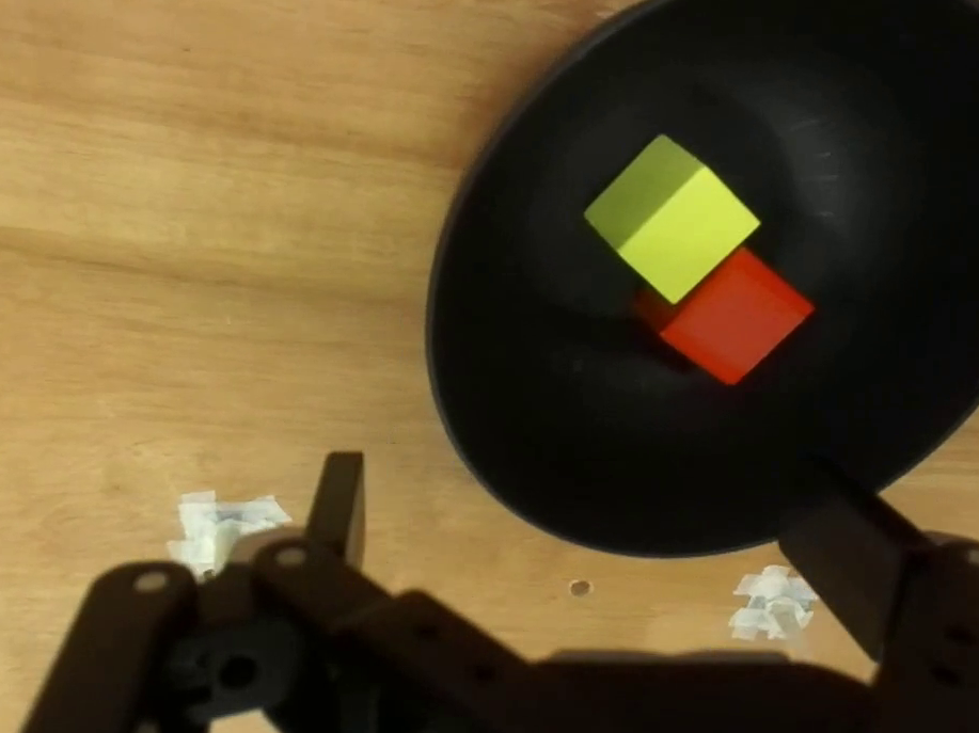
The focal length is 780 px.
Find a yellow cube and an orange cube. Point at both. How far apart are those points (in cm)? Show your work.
Yellow cube: at (669, 217), depth ~ 22.4 cm
Orange cube: at (741, 313), depth ~ 24.3 cm
Difference across the image ~ 3.8 cm
Depth difference = 24.3 - 22.4 = 1.9 cm
Straight-line distance = sqrt(difference across the image**2 + depth difference**2) = sqrt(3.8**2 + 1.9**2) = 4.2 cm
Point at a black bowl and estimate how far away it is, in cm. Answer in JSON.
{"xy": [864, 110], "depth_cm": 22.6}
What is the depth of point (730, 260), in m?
0.235
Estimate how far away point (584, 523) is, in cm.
24.8
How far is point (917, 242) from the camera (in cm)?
23.5
